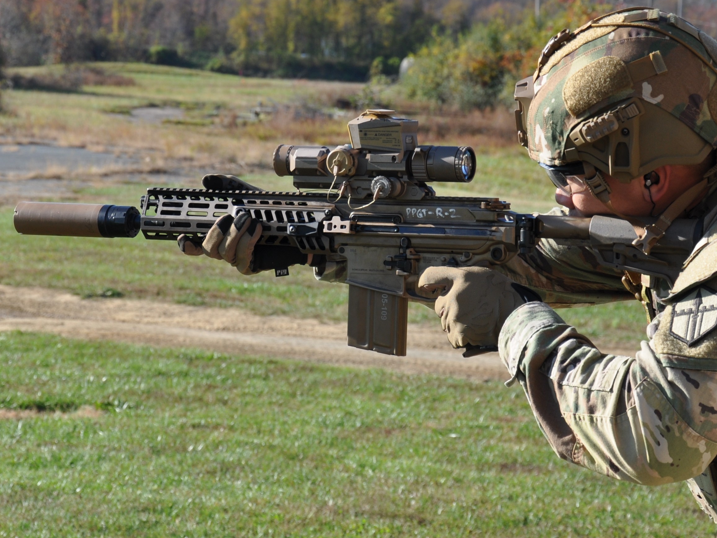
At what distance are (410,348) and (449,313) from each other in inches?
421

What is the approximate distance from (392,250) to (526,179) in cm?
2965

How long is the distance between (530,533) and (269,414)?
3.66 m

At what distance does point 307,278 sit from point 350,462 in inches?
361

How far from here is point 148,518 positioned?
6.84 m

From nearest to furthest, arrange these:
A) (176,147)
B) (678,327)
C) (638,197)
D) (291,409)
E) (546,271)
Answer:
(678,327) → (638,197) → (546,271) → (291,409) → (176,147)

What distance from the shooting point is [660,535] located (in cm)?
732

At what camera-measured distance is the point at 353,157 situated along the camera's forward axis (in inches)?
167

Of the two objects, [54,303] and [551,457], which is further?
[54,303]

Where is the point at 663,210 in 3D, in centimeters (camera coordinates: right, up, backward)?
(88, 17, -311)

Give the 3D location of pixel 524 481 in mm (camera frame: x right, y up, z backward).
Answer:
(1296, -1665, -8426)

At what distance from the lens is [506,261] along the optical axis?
3962 millimetres

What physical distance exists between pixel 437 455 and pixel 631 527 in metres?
2.08

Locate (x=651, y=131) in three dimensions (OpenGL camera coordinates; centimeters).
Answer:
(77, 36, -283)

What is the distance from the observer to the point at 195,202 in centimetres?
462

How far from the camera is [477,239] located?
401cm

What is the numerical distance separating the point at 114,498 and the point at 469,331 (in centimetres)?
474

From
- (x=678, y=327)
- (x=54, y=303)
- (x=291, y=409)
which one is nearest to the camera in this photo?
(x=678, y=327)

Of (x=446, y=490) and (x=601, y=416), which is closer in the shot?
(x=601, y=416)

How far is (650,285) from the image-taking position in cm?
348

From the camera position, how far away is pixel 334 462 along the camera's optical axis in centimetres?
871

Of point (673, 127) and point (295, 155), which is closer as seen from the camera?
point (673, 127)

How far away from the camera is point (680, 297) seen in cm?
260
